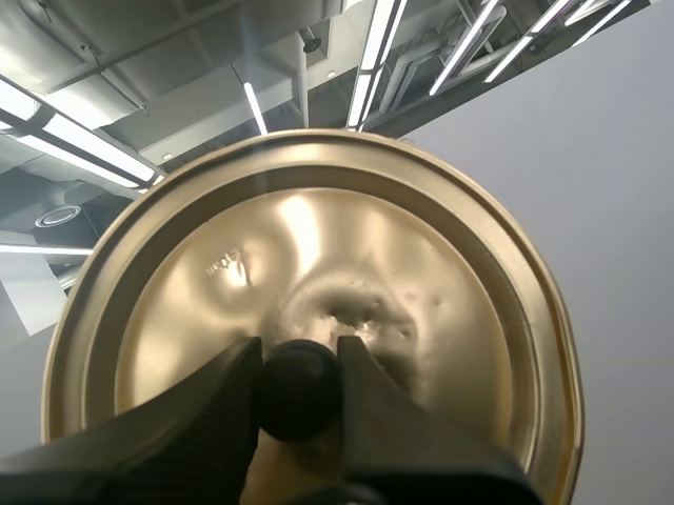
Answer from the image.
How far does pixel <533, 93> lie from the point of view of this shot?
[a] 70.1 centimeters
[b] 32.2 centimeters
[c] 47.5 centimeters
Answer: c
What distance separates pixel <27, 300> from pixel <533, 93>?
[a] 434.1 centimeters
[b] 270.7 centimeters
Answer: b
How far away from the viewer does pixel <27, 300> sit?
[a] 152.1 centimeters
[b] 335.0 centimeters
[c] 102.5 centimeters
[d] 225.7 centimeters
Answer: d
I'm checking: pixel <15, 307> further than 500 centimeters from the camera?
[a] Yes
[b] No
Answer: b
